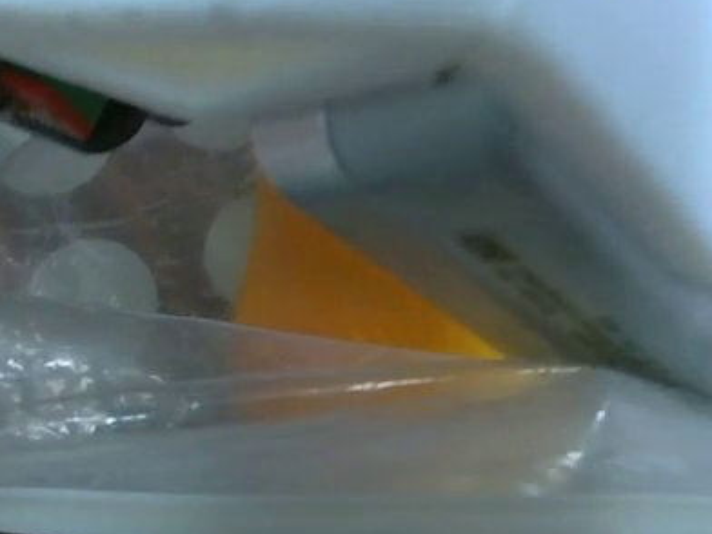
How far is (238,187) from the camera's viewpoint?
0.569 feet

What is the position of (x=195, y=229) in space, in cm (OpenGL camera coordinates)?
(-3.8, 0.9, -16.9)

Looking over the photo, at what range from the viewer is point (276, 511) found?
72mm

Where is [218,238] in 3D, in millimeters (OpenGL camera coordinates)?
(-32, 6, -169)

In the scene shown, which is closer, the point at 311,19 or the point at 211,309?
the point at 311,19

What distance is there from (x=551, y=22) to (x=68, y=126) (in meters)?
0.043

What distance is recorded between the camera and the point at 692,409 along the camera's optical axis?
79mm

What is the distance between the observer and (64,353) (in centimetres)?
15.5

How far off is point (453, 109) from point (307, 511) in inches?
1.75

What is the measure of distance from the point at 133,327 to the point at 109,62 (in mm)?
114

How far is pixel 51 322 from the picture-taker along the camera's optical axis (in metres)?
0.157

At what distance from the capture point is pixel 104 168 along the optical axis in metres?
0.171

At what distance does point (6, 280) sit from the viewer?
160 millimetres

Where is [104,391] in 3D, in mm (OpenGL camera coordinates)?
(-54, -27, -152)

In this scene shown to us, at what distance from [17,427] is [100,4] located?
0.124m

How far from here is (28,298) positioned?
159 mm

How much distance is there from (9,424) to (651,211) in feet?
0.469

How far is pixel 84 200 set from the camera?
168mm

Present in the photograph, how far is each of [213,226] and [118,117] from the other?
0.108m

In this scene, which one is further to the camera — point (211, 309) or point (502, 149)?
point (211, 309)

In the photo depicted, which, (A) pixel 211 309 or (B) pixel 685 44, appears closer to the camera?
(B) pixel 685 44
